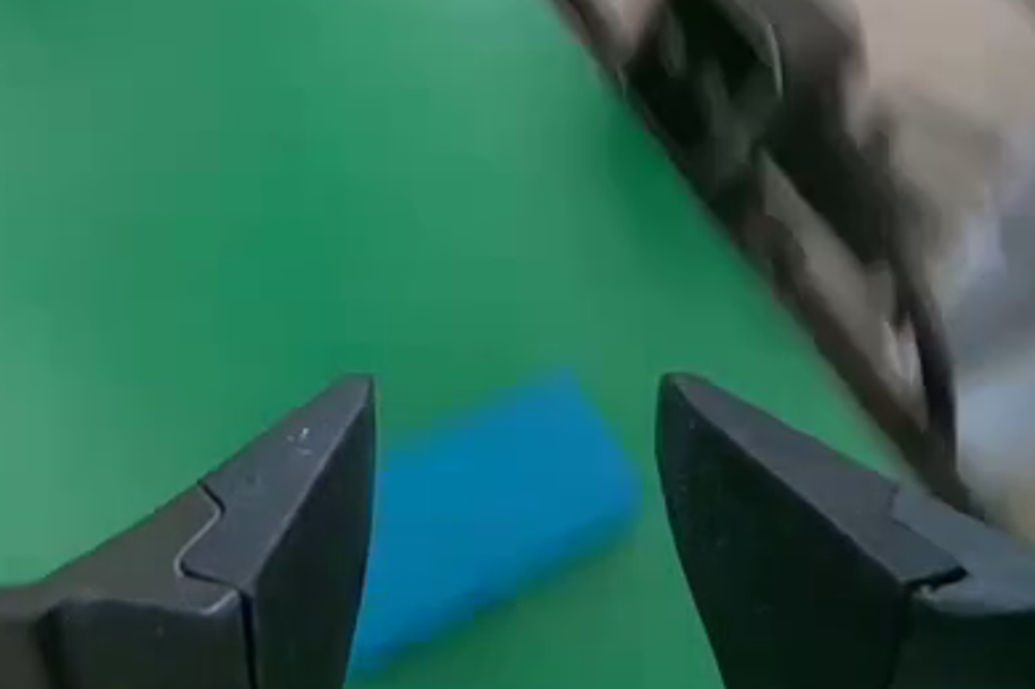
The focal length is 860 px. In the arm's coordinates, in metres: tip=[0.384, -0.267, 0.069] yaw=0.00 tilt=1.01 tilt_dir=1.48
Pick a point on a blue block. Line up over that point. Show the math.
Blue block: pixel (496, 506)
Spot straight below the gripper: (455, 558)
Error right in the image ≈ 0.007 m
Error up in the image ≈ 0.009 m
Image right, in the arm's axes = (cos(yaw), sin(yaw)) = (cos(0.00), sin(0.00)) = (1.000, 0.000)
Image up, in the arm's axes = (-sin(yaw), cos(yaw)) = (0.000, 1.000)
Move = error right · image right + error up · image up = 0.007 · (1.000, 0.000) + 0.009 · (0.000, 1.000) = (0.007, 0.009) m
Target = tip + move = (0.384, -0.267) + (0.007, 0.009) = (0.391, -0.258) m
Length of the move = √(0.007² + 0.009²) = 0.011 m
Lined up before moving (within 0.02 m)? 0.011 < 0.02, so yes
